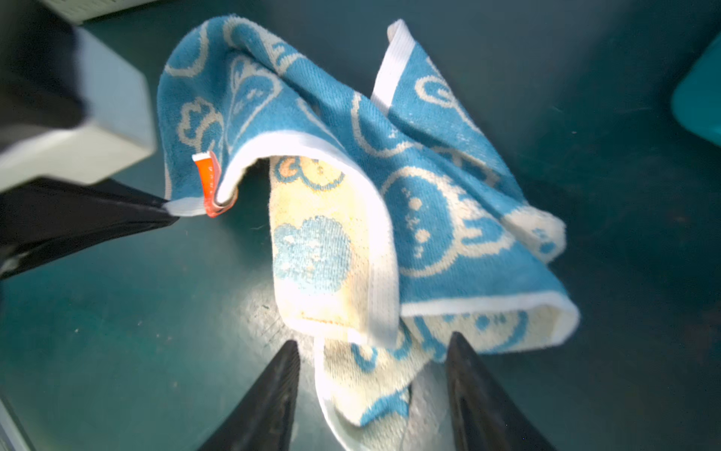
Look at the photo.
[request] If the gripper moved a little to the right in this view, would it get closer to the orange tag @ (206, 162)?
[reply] No
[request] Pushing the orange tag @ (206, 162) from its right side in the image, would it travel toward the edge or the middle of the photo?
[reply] The edge
